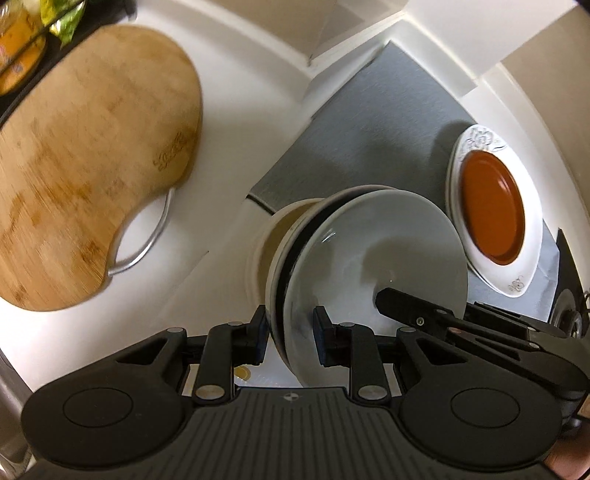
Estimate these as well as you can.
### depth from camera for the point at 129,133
8.2 in

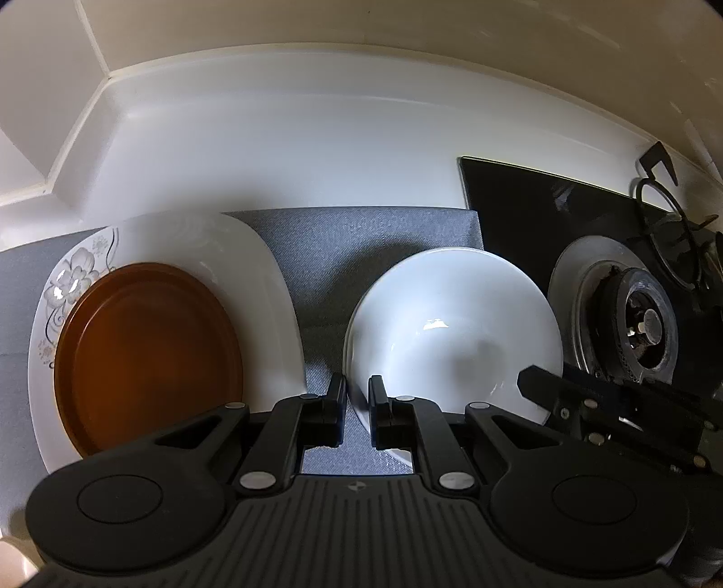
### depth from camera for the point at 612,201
12.1 in

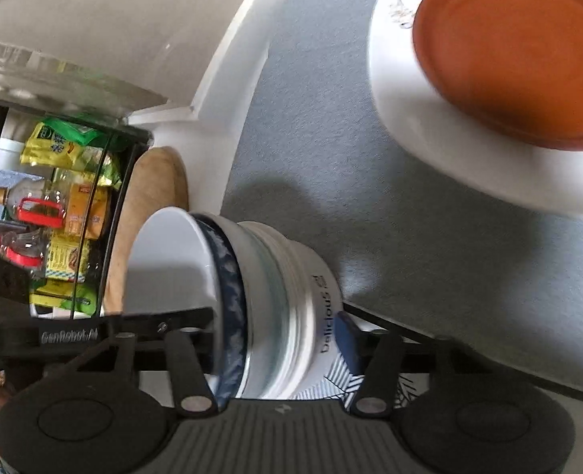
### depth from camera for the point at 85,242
18.8 in

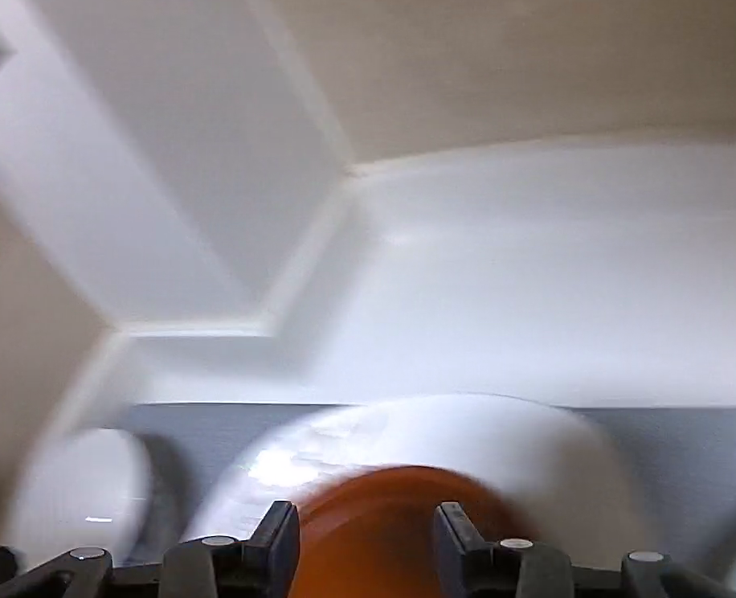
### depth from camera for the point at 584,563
7.6 in

